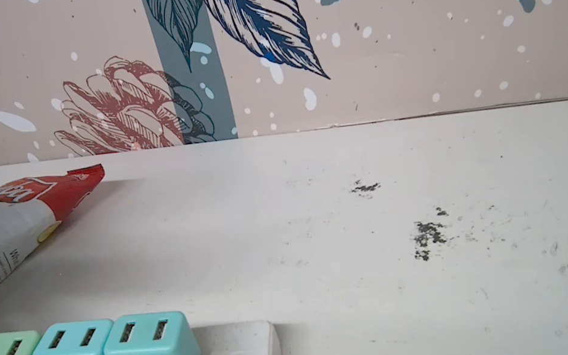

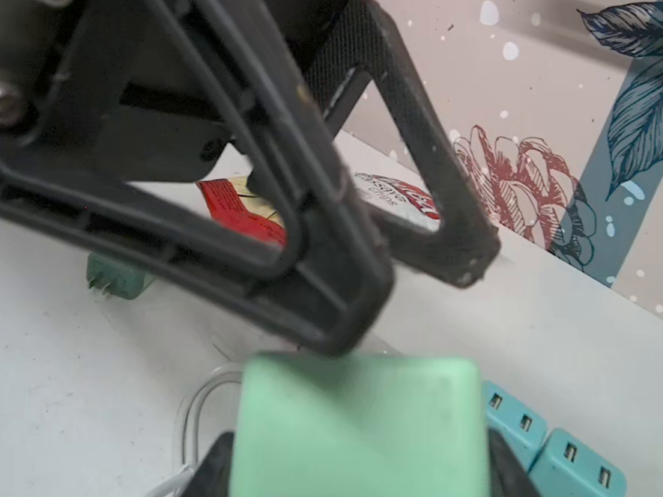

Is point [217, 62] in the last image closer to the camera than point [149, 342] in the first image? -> Yes.
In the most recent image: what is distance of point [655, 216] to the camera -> Approx. 0.593 metres.
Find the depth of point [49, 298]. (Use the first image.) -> Approx. 0.363 metres.
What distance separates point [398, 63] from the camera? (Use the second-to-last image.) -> Approx. 0.540 metres.
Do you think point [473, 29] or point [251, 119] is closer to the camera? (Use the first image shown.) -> Point [473, 29].
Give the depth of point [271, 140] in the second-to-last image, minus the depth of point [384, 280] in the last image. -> 0.481 metres.
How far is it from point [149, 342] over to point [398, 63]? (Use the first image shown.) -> Approx. 0.456 metres.
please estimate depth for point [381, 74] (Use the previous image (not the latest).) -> Approx. 0.550 metres.
